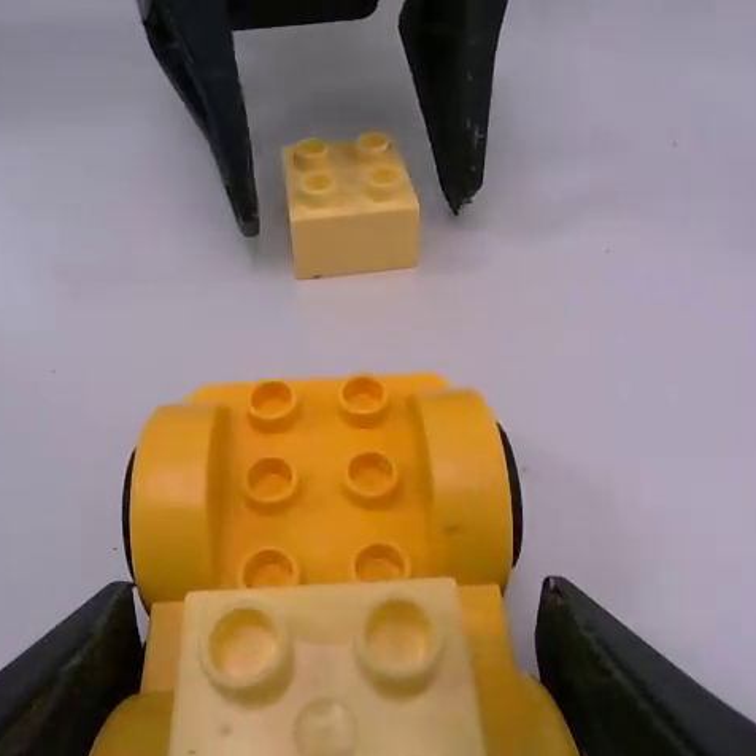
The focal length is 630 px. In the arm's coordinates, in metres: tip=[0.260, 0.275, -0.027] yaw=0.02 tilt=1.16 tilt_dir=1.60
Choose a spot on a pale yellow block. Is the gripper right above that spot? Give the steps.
Pale yellow block: at (326, 682)
Going straight down, the gripper lands at: (341, 617)
Error right in the image ≈ -0.001 m
Error up in the image ≈ -0.016 m
Image right, in the arm's axes = (cos(yaw), sin(yaw)) = (cos(0.02), sin(0.02)) = (1.000, 0.020)
Image up, in the arm's axes = (-sin(yaw), cos(yaw)) = (-0.020, 1.000)
Move = error right · image right + error up · image up = -0.001 · (1.000, 0.020) + (-0.016) · (-0.020, 1.000) = (-0.001, -0.016) m
New position = tip + move = (0.260, 0.275) + (-0.001, -0.016) = (0.259, 0.259) m
Distance to move = √((-0.001)² + (-0.016)²) = 0.016 m
Lined up (within 0.02 m)? 0.016 < 0.02, so yes
